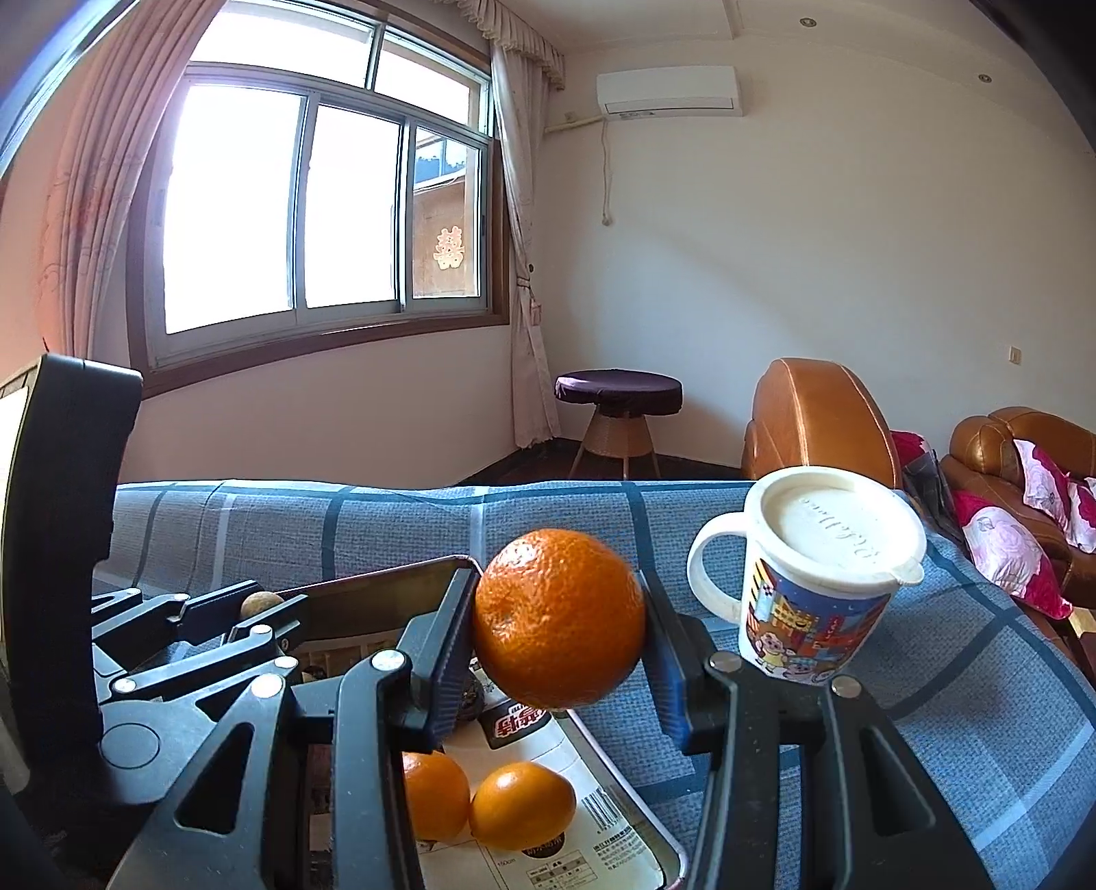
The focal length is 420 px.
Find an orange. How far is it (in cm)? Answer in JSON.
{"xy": [557, 610], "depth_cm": 8.9}
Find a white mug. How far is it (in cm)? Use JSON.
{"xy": [831, 542], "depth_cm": 16.3}
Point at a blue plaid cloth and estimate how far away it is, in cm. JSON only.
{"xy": [196, 536], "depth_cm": 24.6}
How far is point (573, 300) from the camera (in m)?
2.30
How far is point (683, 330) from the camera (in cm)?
211.9
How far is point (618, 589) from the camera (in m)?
0.09
